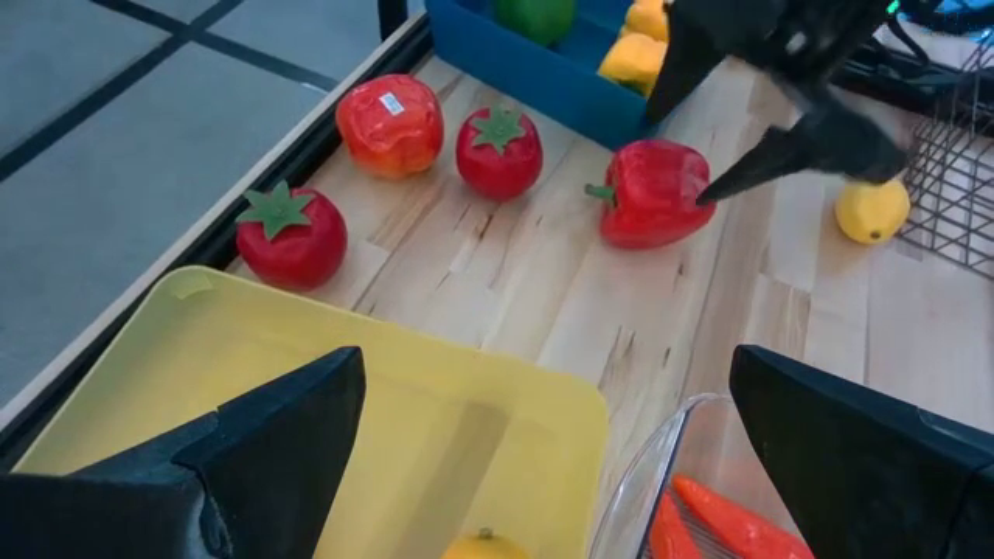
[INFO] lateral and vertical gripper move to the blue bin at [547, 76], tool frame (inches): right by 1.1, then up by 3.0
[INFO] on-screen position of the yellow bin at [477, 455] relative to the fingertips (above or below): below
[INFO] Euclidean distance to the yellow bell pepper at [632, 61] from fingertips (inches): 15.1
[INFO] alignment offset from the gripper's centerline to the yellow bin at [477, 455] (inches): left by 1.0, then down by 5.8
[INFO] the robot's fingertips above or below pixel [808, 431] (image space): above
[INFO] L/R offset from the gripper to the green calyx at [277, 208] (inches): left by 5.9
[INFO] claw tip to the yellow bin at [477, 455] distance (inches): 8.5
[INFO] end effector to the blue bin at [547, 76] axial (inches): 14.5
